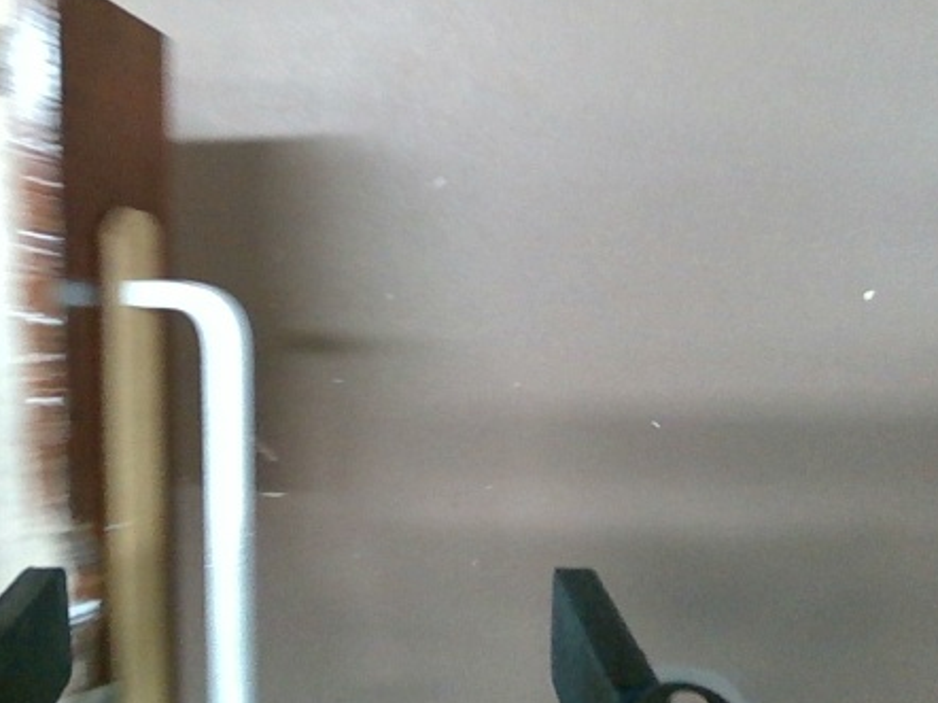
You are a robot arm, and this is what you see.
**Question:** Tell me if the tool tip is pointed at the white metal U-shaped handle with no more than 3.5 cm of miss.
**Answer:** no

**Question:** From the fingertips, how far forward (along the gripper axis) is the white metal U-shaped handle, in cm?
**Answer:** 7.5

